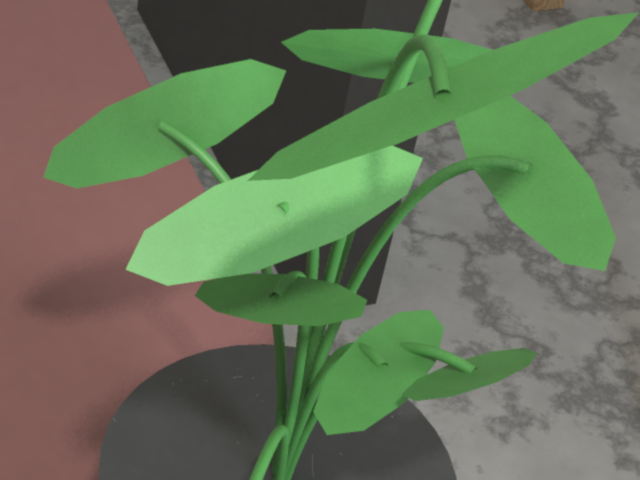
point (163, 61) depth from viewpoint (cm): 206.2
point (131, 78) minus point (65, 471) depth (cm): 23.8
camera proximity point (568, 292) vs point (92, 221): point (92, 221)
